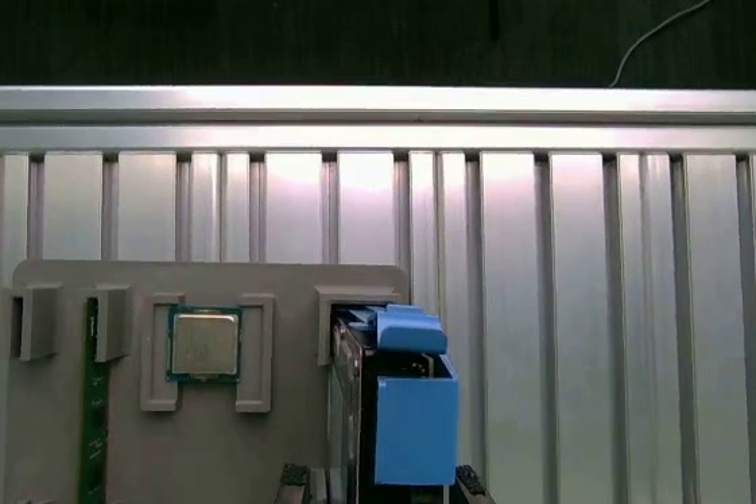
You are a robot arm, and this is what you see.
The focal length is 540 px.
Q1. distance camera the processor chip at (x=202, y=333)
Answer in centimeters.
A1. Around 26.3 cm

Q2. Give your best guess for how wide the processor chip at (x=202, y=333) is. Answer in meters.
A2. Around 0.033 m

